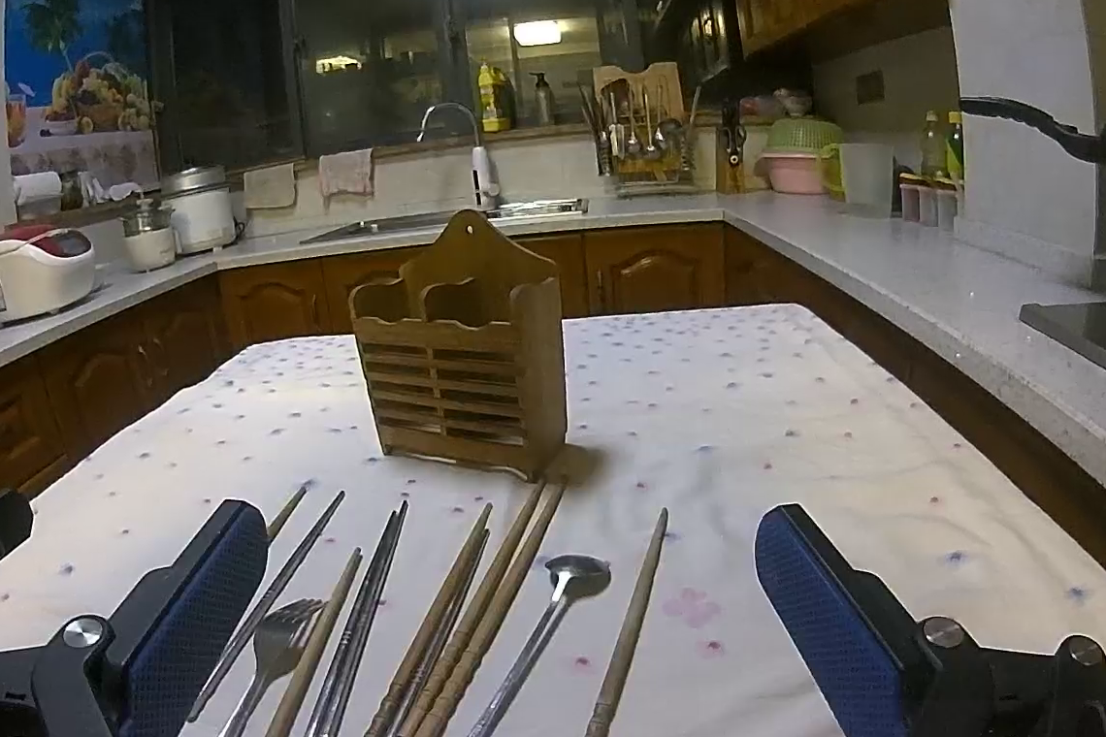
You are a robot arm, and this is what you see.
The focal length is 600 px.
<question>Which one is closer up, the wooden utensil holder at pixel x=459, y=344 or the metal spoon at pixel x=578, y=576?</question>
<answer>The metal spoon, by the look of it.</answer>
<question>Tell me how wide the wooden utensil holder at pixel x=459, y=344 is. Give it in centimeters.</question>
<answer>Around 15.3 centimeters, I'd say.</answer>
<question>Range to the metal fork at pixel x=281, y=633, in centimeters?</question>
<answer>27.5 centimeters, roughly.</answer>
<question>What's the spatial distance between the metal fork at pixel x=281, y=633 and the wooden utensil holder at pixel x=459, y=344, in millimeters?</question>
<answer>Estimated: 219 millimeters.</answer>
